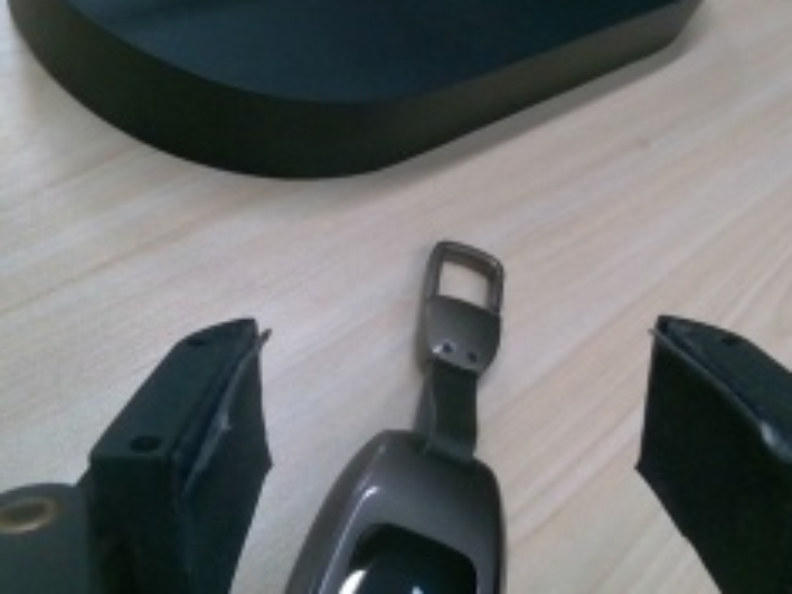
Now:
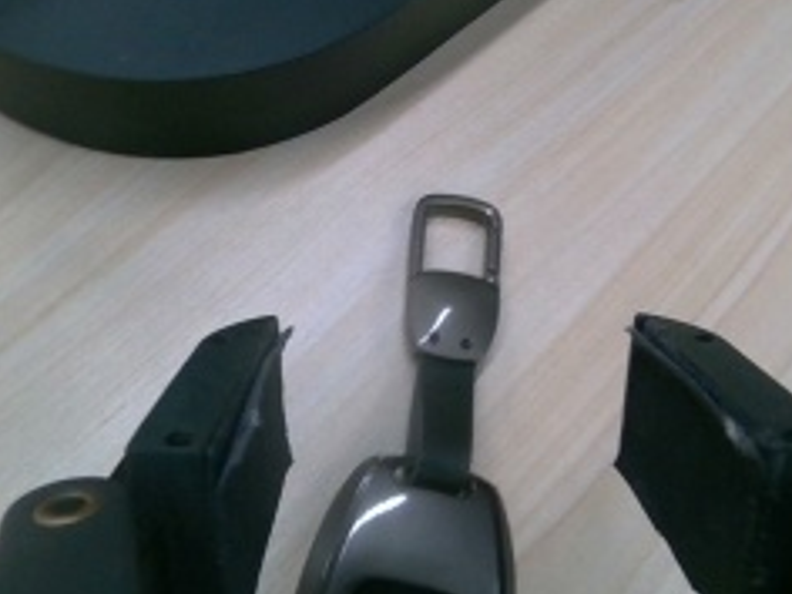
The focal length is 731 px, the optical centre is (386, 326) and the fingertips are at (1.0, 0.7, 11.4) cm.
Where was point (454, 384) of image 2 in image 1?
[461, 389]
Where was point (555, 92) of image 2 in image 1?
[548, 190]
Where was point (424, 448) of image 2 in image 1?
[435, 432]
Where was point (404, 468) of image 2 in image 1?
[416, 444]
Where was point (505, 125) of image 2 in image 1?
[507, 206]
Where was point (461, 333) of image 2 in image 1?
[469, 348]
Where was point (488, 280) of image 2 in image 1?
[492, 313]
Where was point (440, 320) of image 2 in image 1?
[452, 335]
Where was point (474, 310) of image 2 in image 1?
[481, 333]
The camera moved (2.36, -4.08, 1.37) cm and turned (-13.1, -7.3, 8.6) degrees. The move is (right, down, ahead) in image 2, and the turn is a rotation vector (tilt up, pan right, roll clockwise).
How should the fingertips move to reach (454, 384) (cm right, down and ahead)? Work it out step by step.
In image 1: (461, 389)
Lens distortion: small
Without the rotation = (461, 389) rotated by (13.1, 7.3, -8.6) degrees = (554, 201)
Disparity in y = 201 − 384 = -183 px
Pixels from centre = 201 − 326 = -125 px
Depth = (focal length × move down − pixels from centre × move ahead) / disparity = (731 × (-4.08) − (-125) × 1.37) / (-183) = (-2982.48 − (-171.25)) / (-183) = -2811.23 / (-183) = 15.4 cm
Right of the camera = (x − centre x) × depth / focal length = (454 − 386) × 15.4 / 731 = 1.4 cm
Down from the camera = (y − centre y) × depth / focal length = (384 − 326) × 15.4 / 731 = 1.2 cm
From the fingertips = (right, down, depth) − fingertips = (1.4, 1.2, 15.4) − (1.0, 0.7, 11.4) = (0.4, 0.5, 4.0) cm
Between the fingers? no
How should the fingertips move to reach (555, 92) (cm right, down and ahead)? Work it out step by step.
In image 1: (548, 190)
Lens distortion: small
Without the rotation = (548, 190) rotated by (13.1, 7.3, -8.6) degrees = (628, -36)
Disparity in y = -36 − 92 = -128 px
Pixels from centre = -36 − 326 = -362 px
Depth = (focal length × move down − pixels from centre × move ahead) / disparity = (731 × (-4.08) − (-362) × 1.37) / (-128) = (-2982.48 − (-495.94)) / (-128) = -2486.54 / (-128) = 19.4 cm
Right of the camera = (x − centre x) × depth / focal length = (555 − 386) × 19.4 / 731 = 4.5 cm
Down from the camera = (y − centre y) × depth / focal length = (92 − 326) × 19.4 / 731 = -6.2 cm
From the fingertips = (right, down, depth) − fingertips = (4.5, -6.2, 19.4) − (1.0, 0.7, 11.4) = (3.5, -6.9, 8.0) cm
Between the fingers? no
